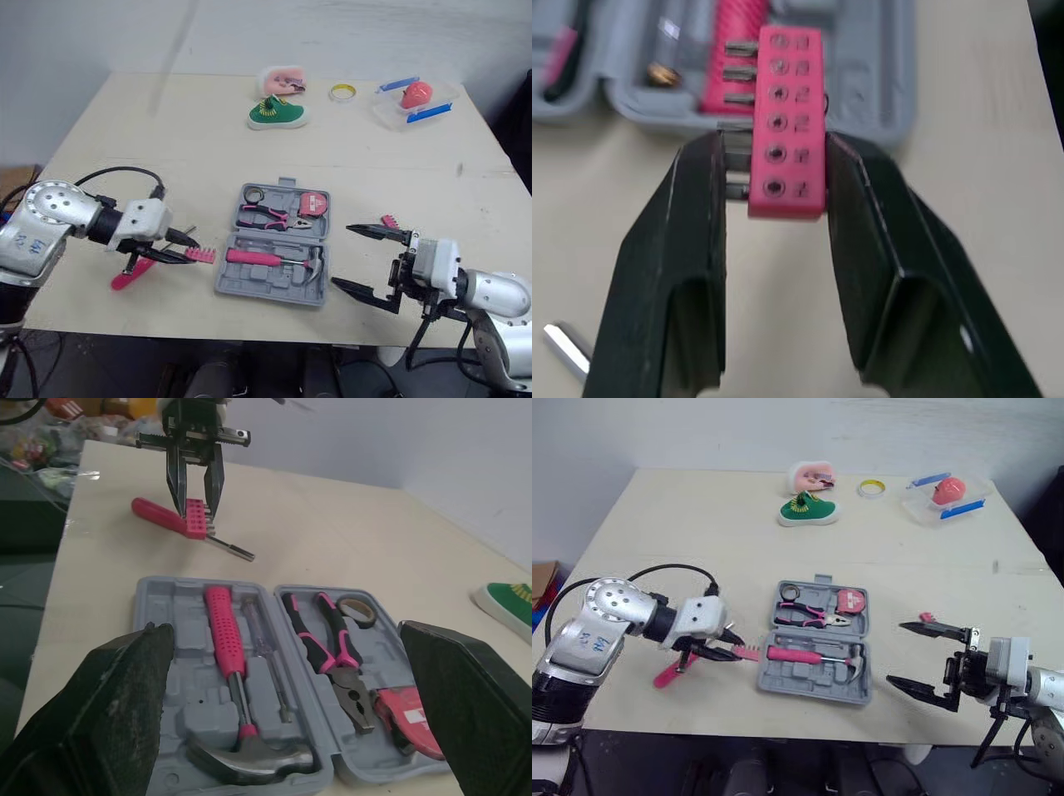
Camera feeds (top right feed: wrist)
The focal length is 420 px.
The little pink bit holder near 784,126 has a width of 1.6 centimetres.
